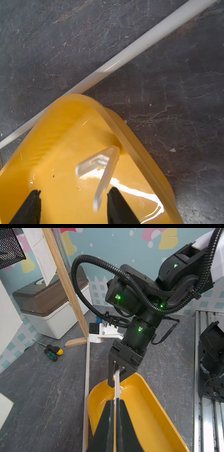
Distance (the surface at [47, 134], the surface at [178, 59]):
16.2 centimeters
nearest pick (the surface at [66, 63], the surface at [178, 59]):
The surface at [178, 59]
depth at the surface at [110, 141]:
18.9 centimeters
